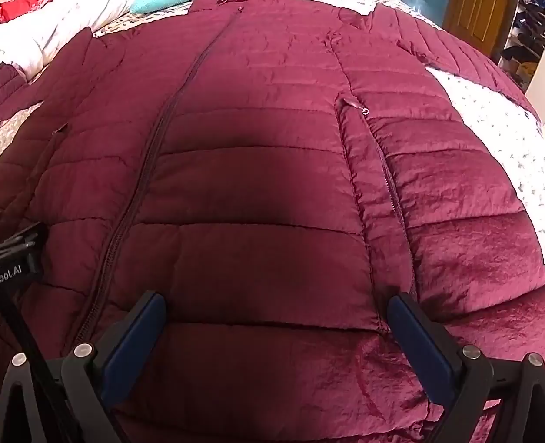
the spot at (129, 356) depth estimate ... 72 mm
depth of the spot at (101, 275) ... 120 mm
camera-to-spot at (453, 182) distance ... 128 mm
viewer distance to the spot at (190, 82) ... 211 mm
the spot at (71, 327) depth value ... 104 mm
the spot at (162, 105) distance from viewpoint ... 191 mm
